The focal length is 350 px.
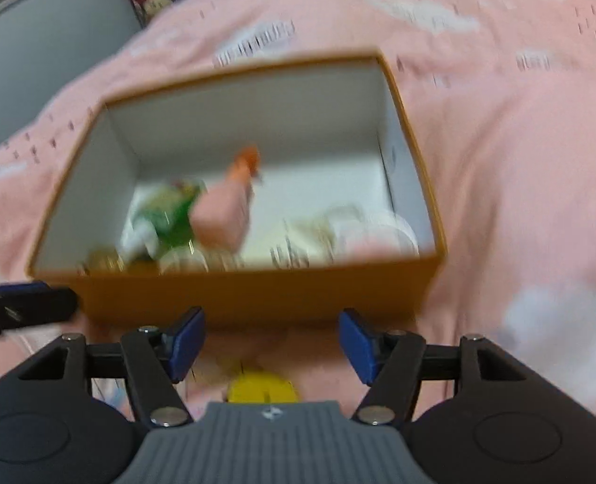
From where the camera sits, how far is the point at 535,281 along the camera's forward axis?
179 millimetres

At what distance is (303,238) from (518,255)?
0.568ft

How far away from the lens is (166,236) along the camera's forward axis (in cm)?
30.4

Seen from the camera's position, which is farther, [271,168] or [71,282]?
[271,168]

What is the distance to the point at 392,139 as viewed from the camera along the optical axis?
306mm

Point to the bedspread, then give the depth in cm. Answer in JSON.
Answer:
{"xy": [538, 197], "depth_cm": 20.0}

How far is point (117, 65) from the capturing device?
0.638 metres

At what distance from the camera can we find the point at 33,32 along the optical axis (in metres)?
1.060

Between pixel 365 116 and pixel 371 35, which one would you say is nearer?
pixel 365 116

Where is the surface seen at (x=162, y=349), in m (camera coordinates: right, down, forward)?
(-0.038, 0.031, 0.092)

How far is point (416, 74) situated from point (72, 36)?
69.10 inches

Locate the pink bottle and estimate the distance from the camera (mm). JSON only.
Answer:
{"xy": [228, 215], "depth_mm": 314}

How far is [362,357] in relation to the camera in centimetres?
10.1

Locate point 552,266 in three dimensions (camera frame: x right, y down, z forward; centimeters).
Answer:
(15.6, 1.6, 17.4)

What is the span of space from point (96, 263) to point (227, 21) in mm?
542

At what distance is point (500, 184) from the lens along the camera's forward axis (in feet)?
0.748

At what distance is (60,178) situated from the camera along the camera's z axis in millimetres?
259

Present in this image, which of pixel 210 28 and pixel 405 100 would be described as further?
pixel 210 28

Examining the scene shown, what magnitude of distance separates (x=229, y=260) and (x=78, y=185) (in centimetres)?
16.3
